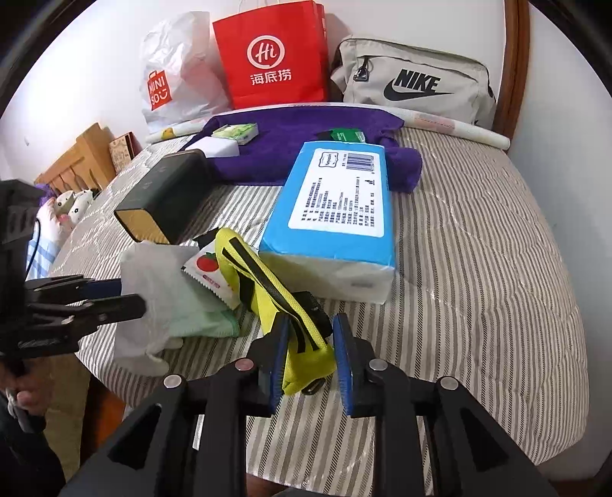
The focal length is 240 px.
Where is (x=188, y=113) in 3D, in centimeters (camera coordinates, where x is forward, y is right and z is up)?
(43.0, -29.4, 35.4)

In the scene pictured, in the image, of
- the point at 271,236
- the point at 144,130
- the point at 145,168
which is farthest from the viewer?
the point at 144,130

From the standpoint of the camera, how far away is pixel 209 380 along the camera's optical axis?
71 millimetres

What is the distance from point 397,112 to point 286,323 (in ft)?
1.415

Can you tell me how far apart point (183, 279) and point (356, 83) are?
0.466 m

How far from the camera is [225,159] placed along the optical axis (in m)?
0.273

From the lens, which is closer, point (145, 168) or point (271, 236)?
point (271, 236)

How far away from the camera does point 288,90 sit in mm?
424

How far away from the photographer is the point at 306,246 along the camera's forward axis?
14.8 cm

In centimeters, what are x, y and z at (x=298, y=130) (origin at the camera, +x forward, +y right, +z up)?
(37.5, -2.2, 23.0)

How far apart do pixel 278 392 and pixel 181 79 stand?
60.3 centimetres

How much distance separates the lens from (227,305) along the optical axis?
0.178 m

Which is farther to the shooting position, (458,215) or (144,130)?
(144,130)

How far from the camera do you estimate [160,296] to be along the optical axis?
0.158m

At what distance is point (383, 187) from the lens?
6.96 inches

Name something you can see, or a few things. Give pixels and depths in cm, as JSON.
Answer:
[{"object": "purple towel", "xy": [298, 129], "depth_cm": 37.7}, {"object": "yellow pouch", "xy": [267, 290], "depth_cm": 12.7}, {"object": "pale green cloth", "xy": [206, 321], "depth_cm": 16.7}, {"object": "white mitt", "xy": [152, 283], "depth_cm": 15.9}, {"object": "tissue pack", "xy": [337, 206], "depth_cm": 16.5}]

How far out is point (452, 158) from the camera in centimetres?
31.1

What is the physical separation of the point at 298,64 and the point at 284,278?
0.469 meters
